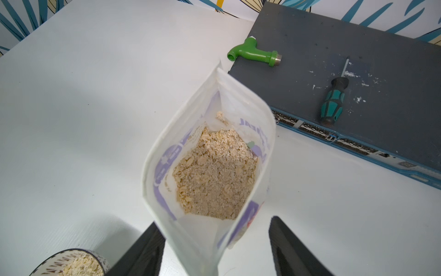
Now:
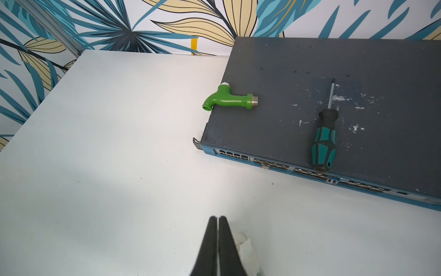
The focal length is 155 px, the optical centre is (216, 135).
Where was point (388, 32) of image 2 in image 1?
[401, 28]
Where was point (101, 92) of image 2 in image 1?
[116, 25]
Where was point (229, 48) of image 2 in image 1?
[255, 13]
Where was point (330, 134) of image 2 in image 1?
[340, 95]
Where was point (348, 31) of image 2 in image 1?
[368, 20]
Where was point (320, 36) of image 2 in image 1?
[343, 19]
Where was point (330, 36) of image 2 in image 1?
[351, 21]
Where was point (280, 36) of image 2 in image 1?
[307, 10]
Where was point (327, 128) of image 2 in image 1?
[338, 90]
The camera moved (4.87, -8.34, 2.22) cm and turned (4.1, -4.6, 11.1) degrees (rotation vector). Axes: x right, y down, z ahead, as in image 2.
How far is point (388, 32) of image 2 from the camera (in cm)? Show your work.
Match in image 1: (401, 28)
Lens distortion: small, but non-square pixels can throw off triangulation
Estimated depth ≈ 31.5 cm
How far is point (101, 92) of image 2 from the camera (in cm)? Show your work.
Match in image 1: (116, 25)
Lens distortion: small, but non-square pixels can throw off triangulation
Estimated depth ≈ 47.1 cm
